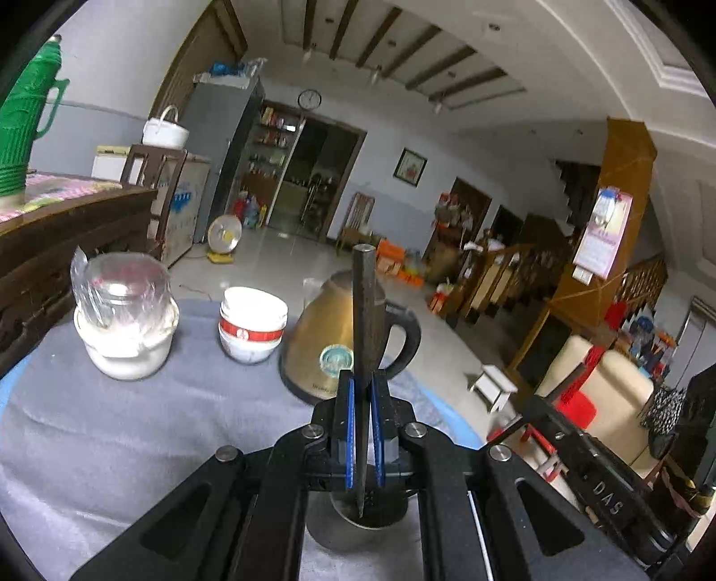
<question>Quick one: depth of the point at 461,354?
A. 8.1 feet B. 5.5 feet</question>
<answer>A.</answer>
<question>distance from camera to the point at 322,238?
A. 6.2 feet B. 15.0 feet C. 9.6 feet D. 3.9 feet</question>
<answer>B.</answer>
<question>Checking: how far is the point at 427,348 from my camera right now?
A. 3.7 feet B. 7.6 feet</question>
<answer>B.</answer>
